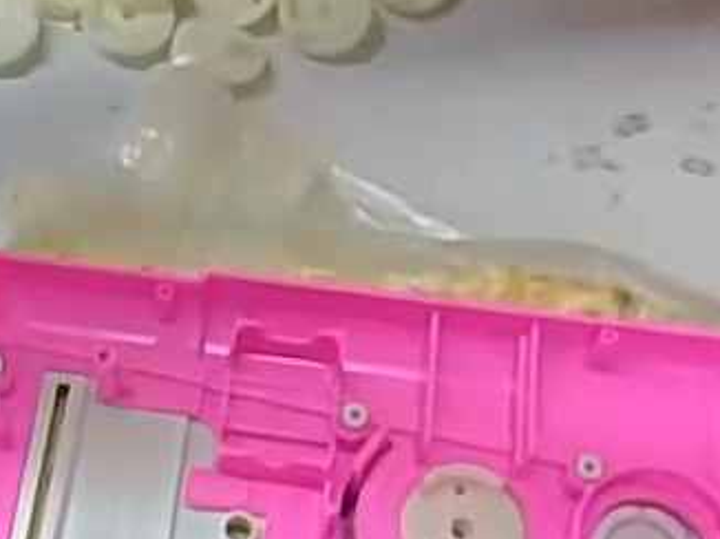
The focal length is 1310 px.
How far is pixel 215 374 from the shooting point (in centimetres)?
25.7

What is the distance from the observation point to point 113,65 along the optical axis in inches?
12.86

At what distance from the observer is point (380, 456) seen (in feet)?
0.834

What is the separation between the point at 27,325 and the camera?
0.837ft

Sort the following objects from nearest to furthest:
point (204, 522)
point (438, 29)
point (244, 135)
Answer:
1. point (204, 522)
2. point (244, 135)
3. point (438, 29)

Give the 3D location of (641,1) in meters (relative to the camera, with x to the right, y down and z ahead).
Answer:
(0.075, -0.072, 0.364)

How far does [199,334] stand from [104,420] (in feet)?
0.083

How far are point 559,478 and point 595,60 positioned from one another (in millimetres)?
137

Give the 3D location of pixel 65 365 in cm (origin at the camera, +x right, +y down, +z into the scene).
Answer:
(-5.8, 1.9, 25.4)

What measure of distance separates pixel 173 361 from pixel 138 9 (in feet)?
0.372

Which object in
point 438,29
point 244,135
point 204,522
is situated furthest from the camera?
point 438,29

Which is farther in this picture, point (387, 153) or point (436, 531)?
point (387, 153)

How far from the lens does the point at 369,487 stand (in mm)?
252

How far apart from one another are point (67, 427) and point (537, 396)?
9.2cm

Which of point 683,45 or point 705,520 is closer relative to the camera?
point 705,520

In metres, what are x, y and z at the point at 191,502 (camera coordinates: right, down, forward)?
(-0.032, 0.044, 0.248)

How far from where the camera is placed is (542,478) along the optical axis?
255mm

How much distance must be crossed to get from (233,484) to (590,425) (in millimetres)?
70

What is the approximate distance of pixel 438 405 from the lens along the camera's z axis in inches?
10.15

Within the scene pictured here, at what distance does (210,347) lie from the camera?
0.258 metres

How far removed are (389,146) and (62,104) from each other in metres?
0.082

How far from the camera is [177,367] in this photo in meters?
0.256
